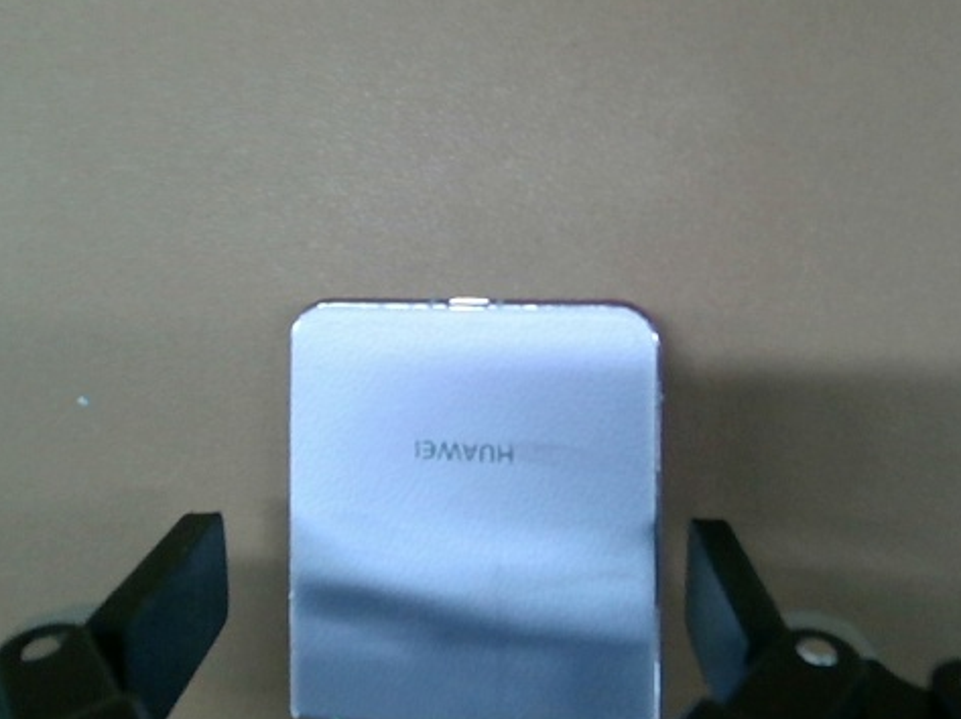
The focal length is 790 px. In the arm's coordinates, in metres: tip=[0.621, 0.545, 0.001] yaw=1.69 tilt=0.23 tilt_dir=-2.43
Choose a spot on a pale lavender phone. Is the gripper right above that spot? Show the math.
Pale lavender phone: at (472, 514)
Going straight down, the gripper lands at: (465, 539)
Offset right in the picture ≈ 0.004 m
Offset up in the picture ≈ 0.009 m
Picture right, in the arm's axes = (cos(yaw), sin(yaw)) = (cos(1.69), sin(1.69)) = (-0.119, 0.993)
Picture up, in the arm's axes = (-sin(yaw), cos(yaw)) = (-0.993, -0.119)
Move = offset right · picture right + offset up · picture up = 0.004 · (-0.119, 0.993) + 0.009 · (-0.993, -0.119) = (-0.009, 0.003) m
Target = tip + move = (0.621, 0.545) + (-0.009, 0.003) = (0.612, 0.548) m
Distance to move = √((-0.009)² + 0.003²) = 0.009 m
Lined up (within 0.02 m)? 0.009 < 0.02, so yes
